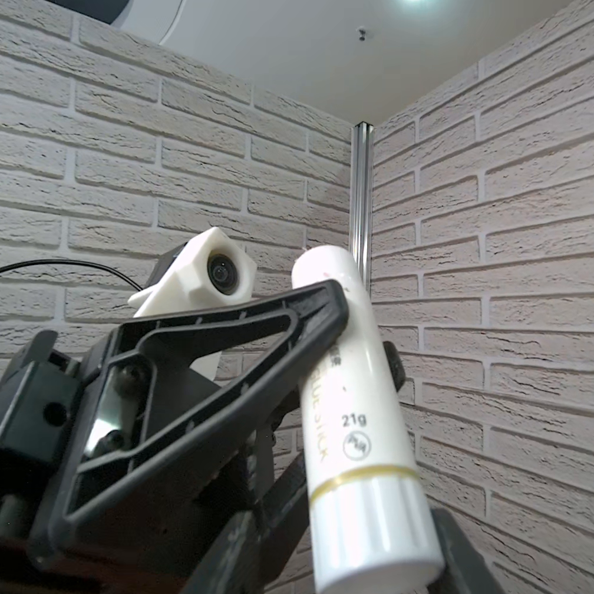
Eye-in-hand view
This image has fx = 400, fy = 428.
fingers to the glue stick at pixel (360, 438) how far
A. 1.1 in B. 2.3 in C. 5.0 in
A
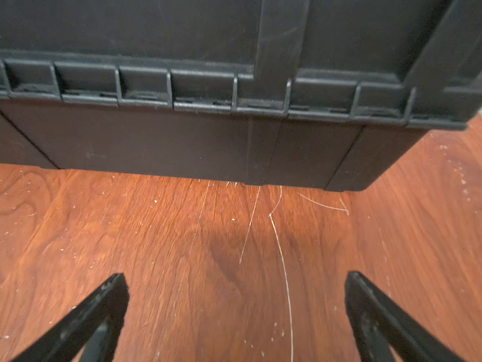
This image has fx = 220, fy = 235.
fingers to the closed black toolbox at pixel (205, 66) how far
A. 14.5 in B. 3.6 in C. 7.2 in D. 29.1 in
B
